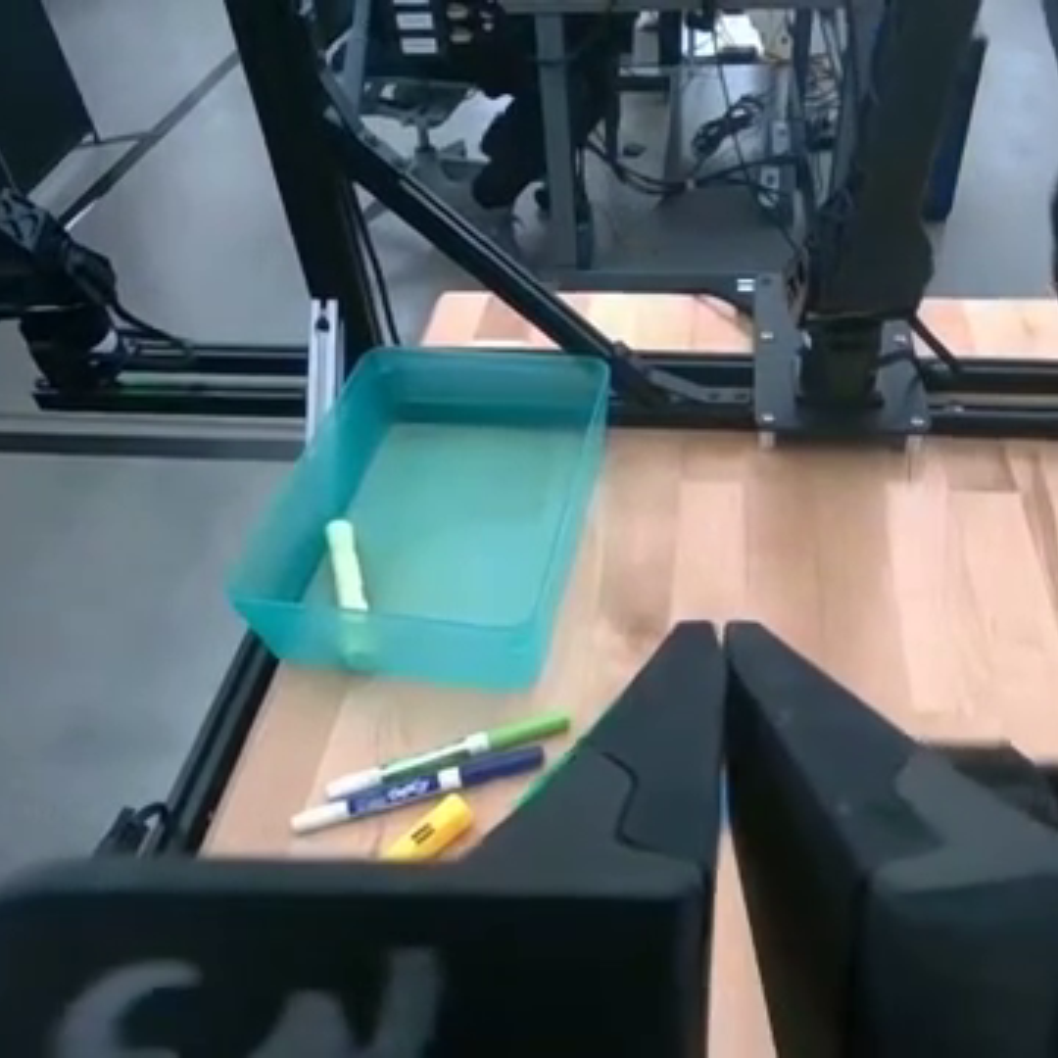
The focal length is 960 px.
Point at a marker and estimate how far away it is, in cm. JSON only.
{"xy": [536, 730], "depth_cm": 53.3}
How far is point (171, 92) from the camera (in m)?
3.598
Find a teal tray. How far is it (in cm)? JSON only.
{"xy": [456, 445], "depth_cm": 72.8}
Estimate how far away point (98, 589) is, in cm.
181.3
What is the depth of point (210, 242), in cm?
280.1
